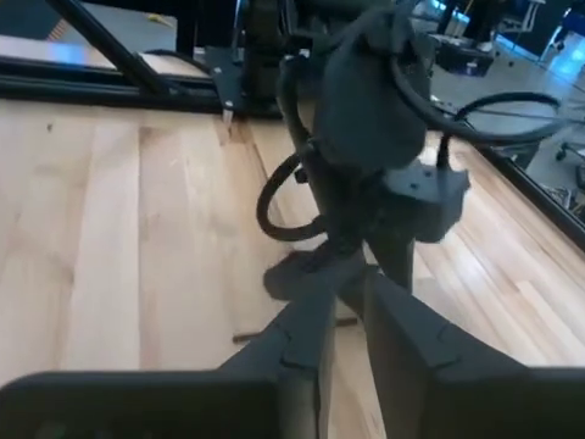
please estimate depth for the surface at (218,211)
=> Maybe 39.7cm.
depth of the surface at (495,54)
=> 430.3cm, roughly.
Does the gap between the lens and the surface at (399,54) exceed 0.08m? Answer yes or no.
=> Yes
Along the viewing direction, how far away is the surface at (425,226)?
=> I'd estimate 25.2cm.
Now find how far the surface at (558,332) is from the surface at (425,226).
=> Roughly 23.4cm.
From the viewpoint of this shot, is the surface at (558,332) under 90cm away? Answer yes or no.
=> Yes
